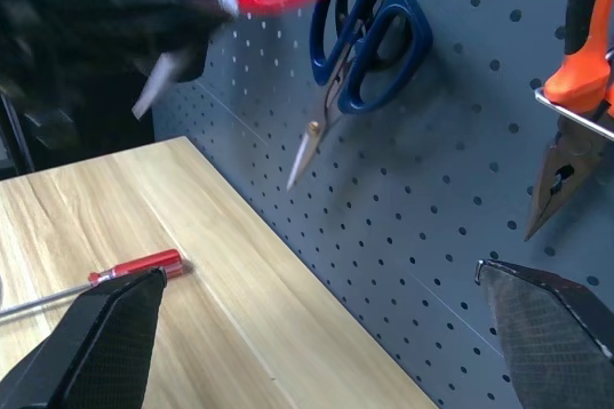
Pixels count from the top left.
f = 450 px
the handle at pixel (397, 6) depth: 24.9 centimetres
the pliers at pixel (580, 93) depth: 16.0 centimetres
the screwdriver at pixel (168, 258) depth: 43.3 centimetres
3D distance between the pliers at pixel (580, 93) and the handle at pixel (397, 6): 12.6 centimetres
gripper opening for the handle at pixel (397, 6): 3.9 centimetres
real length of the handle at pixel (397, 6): 7.7 centimetres
